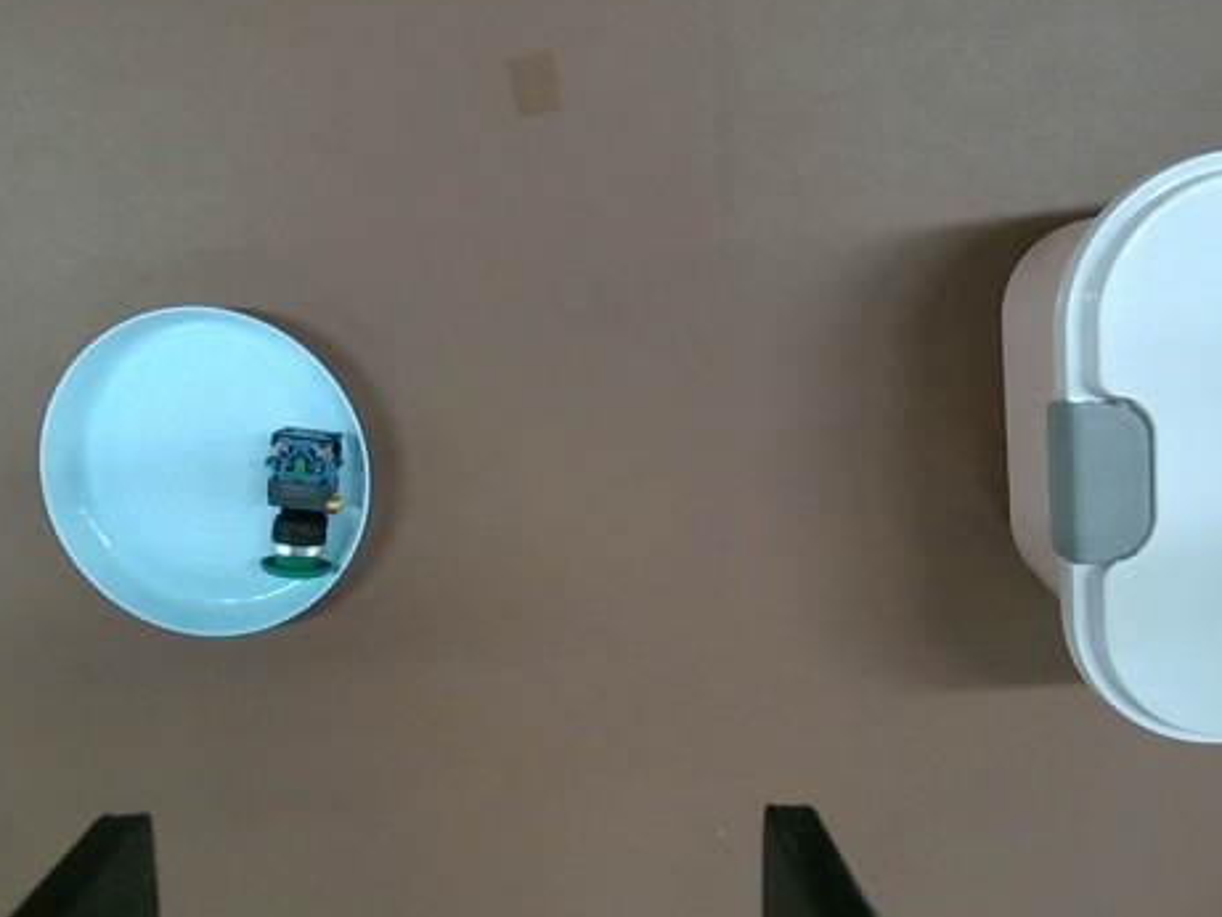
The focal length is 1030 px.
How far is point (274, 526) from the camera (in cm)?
55.4
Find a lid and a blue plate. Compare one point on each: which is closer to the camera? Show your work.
Lid: pixel (1215, 303), depth ≈ 37.9 cm
Blue plate: pixel (165, 414), depth ≈ 57.0 cm
Comparison: 37.9 < 57.0
Answer: lid
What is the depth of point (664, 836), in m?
0.597
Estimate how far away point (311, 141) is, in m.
0.542
